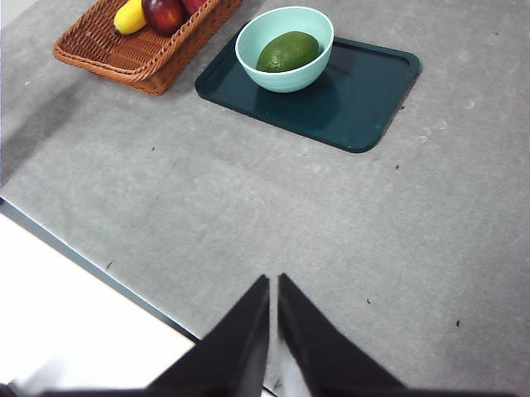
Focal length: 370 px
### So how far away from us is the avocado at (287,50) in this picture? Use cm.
44.5 centimeters

